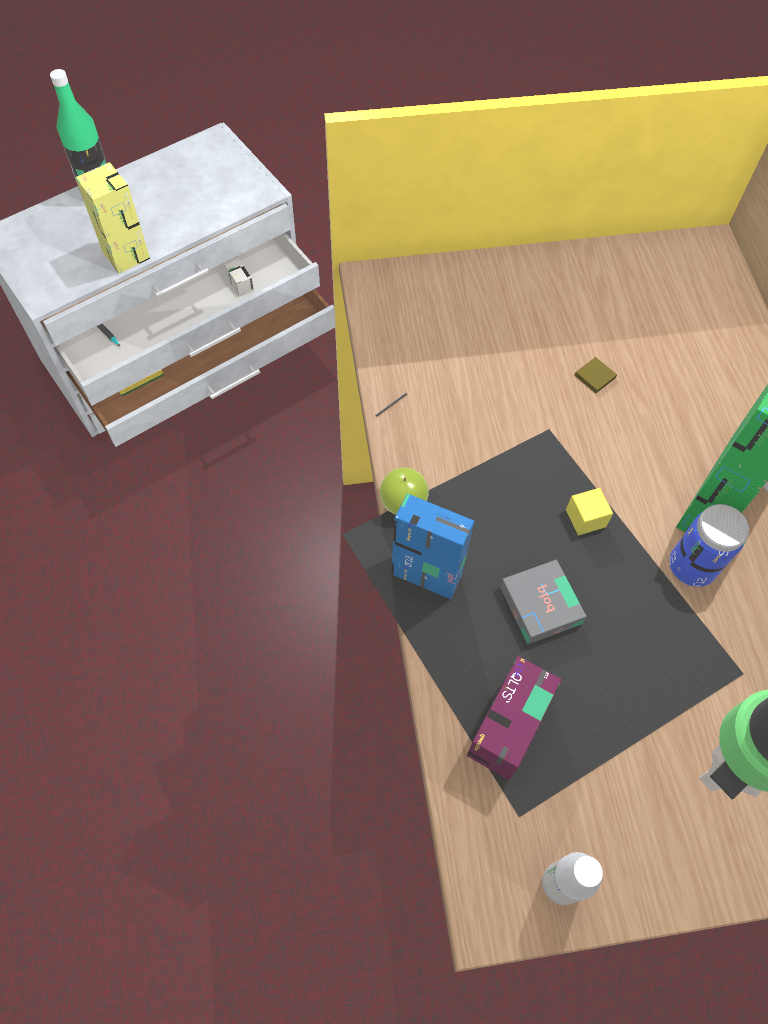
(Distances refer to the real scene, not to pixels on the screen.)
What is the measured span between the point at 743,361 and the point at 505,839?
33.09 inches

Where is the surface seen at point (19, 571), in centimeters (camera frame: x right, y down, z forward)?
(-84.8, 13.8, 202.6)

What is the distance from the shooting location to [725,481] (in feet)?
3.65

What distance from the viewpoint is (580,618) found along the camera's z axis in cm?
115.2

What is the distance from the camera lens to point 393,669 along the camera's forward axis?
193.1cm

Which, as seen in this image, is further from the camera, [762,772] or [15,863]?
[15,863]

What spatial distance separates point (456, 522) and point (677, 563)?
34.6 centimetres

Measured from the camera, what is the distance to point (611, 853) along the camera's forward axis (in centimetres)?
104.4

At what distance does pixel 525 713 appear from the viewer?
3.425 ft

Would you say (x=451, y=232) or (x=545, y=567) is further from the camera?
(x=451, y=232)

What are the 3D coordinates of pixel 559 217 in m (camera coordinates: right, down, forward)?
(0.294, -0.494, 1.462)

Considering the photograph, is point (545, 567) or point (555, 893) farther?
point (545, 567)

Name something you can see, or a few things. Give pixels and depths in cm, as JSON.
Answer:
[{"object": "block", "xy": [589, 511], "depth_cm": 121.1}, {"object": "bottle", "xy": [572, 878], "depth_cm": 92.0}]

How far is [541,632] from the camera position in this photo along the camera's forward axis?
1141 millimetres

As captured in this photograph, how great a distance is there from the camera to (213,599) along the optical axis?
2.00 meters

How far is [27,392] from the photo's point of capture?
89.08 inches

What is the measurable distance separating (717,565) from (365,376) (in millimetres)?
590

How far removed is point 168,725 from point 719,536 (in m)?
1.24
